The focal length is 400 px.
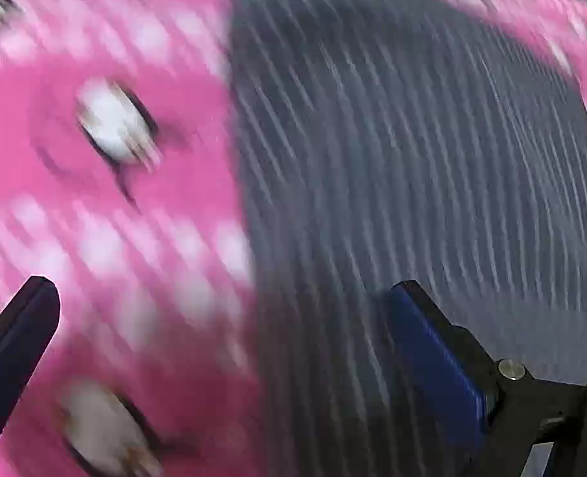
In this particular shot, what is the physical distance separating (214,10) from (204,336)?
0.18 meters

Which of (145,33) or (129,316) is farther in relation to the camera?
(145,33)

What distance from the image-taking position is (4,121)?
15.5cm

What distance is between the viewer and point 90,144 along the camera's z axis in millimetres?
167

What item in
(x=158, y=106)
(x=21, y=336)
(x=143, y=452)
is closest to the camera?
(x=21, y=336)

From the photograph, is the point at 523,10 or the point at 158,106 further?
the point at 523,10

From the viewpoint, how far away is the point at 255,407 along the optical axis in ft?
0.47

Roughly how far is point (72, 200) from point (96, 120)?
43 millimetres

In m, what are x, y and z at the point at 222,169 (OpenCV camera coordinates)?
(-0.032, -0.031, 0.178)

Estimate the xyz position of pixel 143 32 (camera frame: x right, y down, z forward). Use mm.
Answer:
(-77, -109, 181)

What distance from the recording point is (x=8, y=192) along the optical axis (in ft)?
0.49

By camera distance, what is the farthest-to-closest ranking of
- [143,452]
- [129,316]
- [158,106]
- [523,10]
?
[523,10] > [158,106] > [129,316] > [143,452]

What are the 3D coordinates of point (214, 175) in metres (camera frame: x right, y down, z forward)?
(-0.036, -0.029, 0.176)

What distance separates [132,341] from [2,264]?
6.8 cm

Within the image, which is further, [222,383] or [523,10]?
[523,10]

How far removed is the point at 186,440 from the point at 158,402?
0.060ft

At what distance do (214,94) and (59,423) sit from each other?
0.542 feet

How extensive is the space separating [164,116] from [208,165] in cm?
3.4

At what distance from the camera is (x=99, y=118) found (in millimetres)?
170

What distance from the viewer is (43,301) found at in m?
0.10

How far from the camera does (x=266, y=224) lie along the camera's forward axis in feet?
0.56

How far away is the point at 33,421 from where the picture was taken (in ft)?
0.38

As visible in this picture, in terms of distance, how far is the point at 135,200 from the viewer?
167mm
